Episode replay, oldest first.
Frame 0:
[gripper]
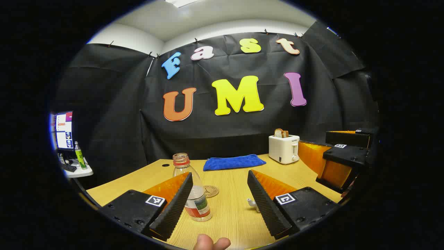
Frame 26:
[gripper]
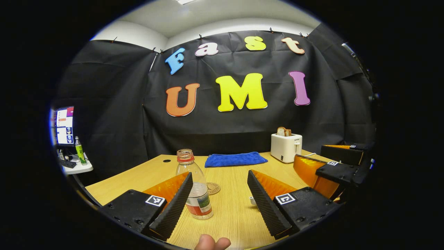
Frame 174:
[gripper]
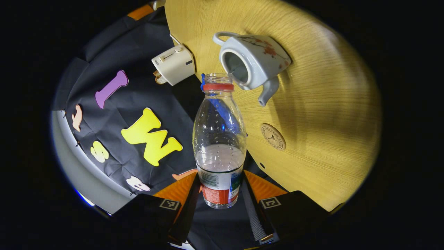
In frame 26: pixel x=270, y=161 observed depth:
535 mm
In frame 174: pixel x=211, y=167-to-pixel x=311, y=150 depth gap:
55 mm
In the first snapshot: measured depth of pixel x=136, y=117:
761 mm
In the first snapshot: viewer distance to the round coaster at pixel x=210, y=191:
318 mm
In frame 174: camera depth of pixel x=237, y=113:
105 mm
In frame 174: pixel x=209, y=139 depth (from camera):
99 mm
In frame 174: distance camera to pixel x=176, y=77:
395 mm
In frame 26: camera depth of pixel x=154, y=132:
807 mm
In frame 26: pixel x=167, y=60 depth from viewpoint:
831 mm
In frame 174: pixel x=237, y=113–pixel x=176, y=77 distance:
419 mm
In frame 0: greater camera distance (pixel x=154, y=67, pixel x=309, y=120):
pixel x=154, y=67
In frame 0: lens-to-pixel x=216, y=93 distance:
754 mm
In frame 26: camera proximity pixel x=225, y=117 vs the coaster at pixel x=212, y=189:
the coaster at pixel x=212, y=189
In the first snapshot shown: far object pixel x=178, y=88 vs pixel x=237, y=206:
pixel x=178, y=88
